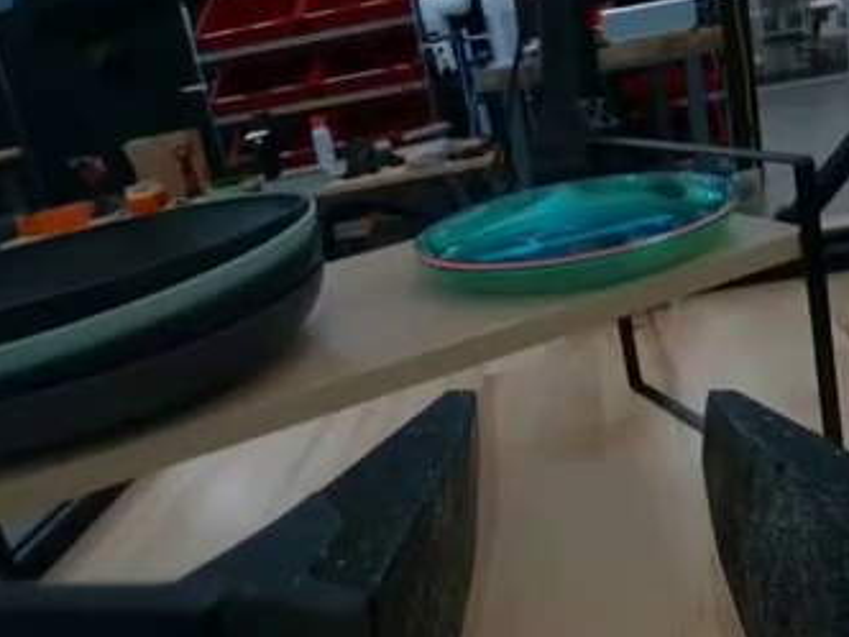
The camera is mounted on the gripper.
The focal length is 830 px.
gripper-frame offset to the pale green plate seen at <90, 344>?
14.7 cm to the left, then 4.7 cm down, then 13.8 cm forward

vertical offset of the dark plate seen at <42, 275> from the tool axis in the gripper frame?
6.4 cm down

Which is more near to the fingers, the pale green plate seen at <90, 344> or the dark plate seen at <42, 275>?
pale green plate

